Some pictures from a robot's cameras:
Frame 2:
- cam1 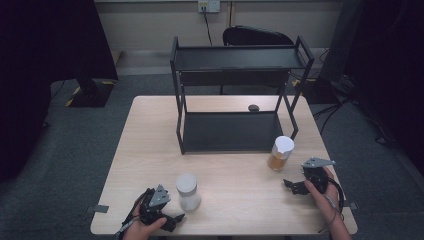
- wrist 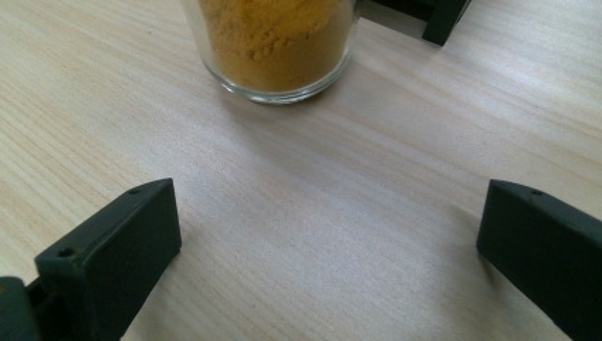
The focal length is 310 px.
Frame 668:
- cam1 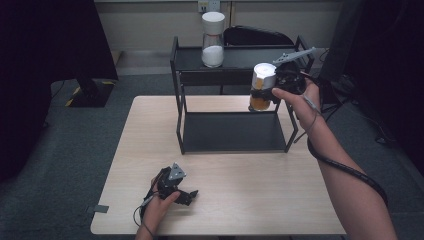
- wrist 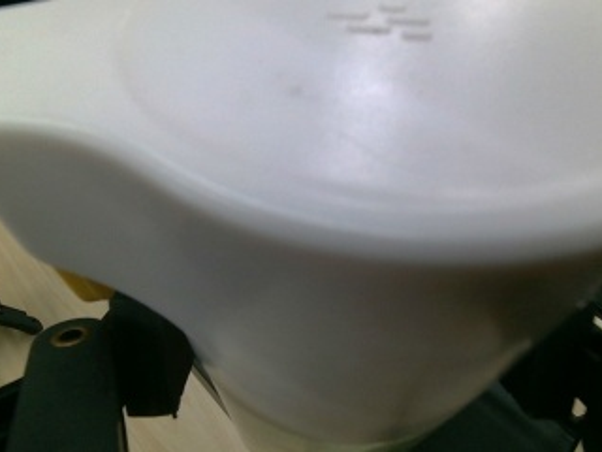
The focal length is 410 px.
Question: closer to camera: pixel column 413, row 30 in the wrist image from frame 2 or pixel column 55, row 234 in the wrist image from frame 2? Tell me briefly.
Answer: Pixel column 55, row 234 in the wrist image from frame 2 is nearer the lens.

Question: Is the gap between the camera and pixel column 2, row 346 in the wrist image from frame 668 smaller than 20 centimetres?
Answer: no

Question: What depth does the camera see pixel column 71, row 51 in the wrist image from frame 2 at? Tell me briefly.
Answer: Depth: 18.2 centimetres.

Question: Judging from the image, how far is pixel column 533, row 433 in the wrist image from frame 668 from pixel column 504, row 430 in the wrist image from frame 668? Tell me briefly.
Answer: I get 2.4 centimetres.

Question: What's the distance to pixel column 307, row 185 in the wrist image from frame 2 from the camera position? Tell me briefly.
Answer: Around 14.5 centimetres.

